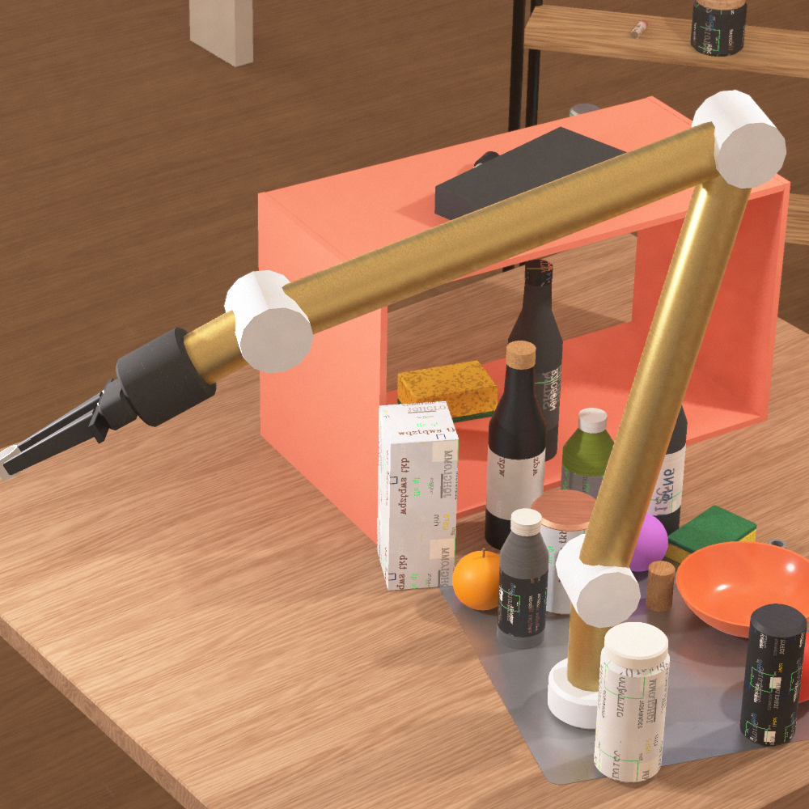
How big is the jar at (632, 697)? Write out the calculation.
Real size ~ 15.4 cm
Endpoints: (627, 782), (637, 622)
Size in pixels = sqrt((637 - 627)**2 + (782 - 622)**2) = 160 px
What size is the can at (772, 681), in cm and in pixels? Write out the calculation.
Real size ~ 14.0 cm
Endpoints: (766, 745), (780, 604)
Size in pixels = sqrt((780 - 766)**2 + (745 - 604)**2) = 142 px
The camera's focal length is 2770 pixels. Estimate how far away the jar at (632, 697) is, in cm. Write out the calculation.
Distance = focal length * real size / size in pixels = 2770 * 15.4 / 160 = 266.6 cm
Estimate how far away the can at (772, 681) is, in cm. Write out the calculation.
Distance = focal length * real size / size in pixels = 2770 * 14.0 / 142 = 273.1 cm
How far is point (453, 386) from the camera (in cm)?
312.4
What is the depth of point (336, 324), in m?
2.351
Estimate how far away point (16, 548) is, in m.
2.912
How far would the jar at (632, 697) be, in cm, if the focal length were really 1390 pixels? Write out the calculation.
Distance = focal length * real size / size in pixels = 1390 * 15.4 / 160 = 133.8 cm
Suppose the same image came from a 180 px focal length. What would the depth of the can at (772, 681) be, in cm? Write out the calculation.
Distance = focal length * real size / size in pixels = 180 * 14.0 / 142 = 17.7 cm
